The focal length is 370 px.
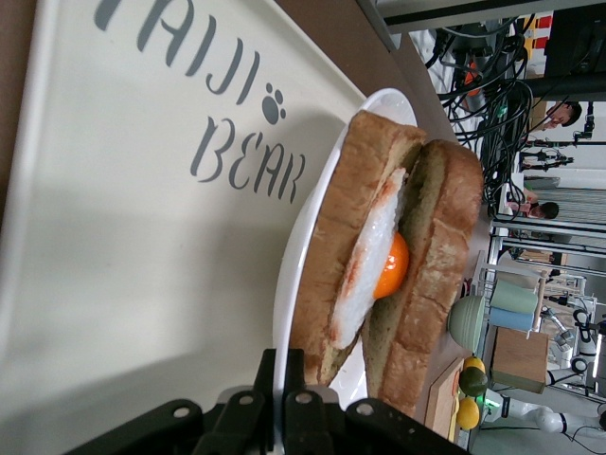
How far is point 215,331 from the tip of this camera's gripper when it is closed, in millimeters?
36

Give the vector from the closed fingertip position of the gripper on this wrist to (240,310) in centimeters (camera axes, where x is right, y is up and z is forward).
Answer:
(-2.2, 2.3, 1.8)

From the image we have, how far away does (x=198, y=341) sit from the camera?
0.16 metres

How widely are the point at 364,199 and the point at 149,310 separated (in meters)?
0.09

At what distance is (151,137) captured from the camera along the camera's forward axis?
0.13 meters

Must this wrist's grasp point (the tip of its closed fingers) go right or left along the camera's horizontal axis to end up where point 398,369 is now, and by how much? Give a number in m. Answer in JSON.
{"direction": "right", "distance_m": 0.051}

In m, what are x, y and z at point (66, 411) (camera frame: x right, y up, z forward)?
(-0.077, -0.058, 0.117)

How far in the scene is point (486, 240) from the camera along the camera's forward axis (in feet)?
3.88

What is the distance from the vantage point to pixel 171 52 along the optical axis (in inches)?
5.22

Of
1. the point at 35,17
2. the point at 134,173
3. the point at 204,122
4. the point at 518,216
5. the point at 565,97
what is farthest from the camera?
the point at 518,216

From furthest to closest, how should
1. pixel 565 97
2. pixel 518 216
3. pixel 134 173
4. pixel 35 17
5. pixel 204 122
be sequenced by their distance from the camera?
1. pixel 518 216
2. pixel 565 97
3. pixel 204 122
4. pixel 134 173
5. pixel 35 17

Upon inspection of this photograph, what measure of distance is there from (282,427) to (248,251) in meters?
0.08

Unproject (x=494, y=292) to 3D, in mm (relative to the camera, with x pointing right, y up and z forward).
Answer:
(517, -166, 999)

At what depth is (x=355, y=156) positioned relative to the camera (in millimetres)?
132

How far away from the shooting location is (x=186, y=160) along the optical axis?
0.473 feet

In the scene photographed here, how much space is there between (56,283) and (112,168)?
0.04m

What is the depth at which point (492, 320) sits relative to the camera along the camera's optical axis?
1.04 metres

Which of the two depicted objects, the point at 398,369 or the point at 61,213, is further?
the point at 398,369

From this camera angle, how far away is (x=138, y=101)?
4.89 inches

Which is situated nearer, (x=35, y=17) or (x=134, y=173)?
(x=35, y=17)

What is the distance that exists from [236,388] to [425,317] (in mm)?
83

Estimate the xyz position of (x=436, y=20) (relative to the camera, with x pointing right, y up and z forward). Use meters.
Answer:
(0.095, 0.153, 0.264)

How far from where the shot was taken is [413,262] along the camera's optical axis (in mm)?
162

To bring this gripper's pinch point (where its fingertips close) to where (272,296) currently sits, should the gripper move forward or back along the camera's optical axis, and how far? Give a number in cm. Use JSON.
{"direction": "forward", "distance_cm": 4.0}

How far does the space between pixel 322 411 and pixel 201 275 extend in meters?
0.08

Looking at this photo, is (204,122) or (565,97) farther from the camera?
(565,97)

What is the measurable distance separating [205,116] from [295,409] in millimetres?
115
